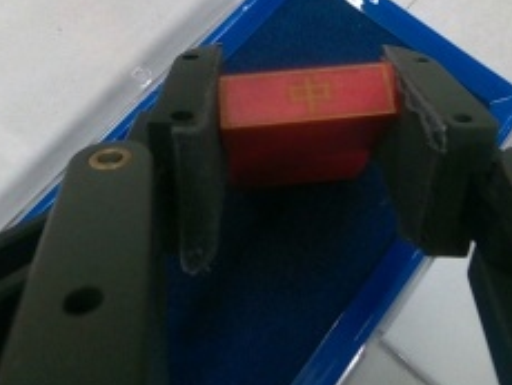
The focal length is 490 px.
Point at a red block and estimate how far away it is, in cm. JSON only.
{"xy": [308, 116], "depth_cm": 9.4}
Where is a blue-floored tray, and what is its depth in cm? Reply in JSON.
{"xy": [274, 317], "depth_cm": 11.5}
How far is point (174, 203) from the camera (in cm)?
8.3
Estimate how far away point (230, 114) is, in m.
0.094
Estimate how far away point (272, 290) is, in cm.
11.8
